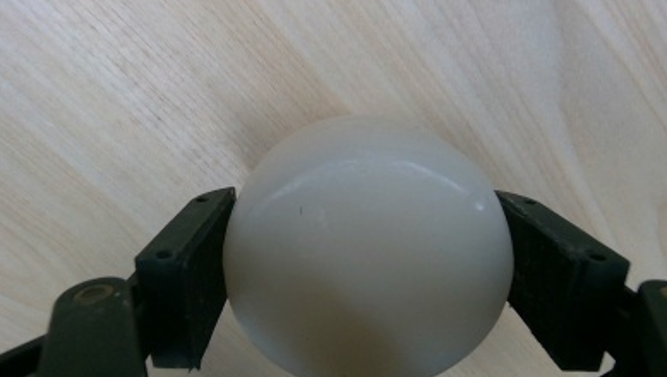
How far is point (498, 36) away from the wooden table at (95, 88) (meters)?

0.128 m

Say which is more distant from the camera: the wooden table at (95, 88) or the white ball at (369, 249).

The wooden table

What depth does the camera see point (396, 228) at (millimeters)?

74 mm

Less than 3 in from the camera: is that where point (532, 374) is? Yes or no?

No

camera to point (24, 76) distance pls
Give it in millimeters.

115 mm

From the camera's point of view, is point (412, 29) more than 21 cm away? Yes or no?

No

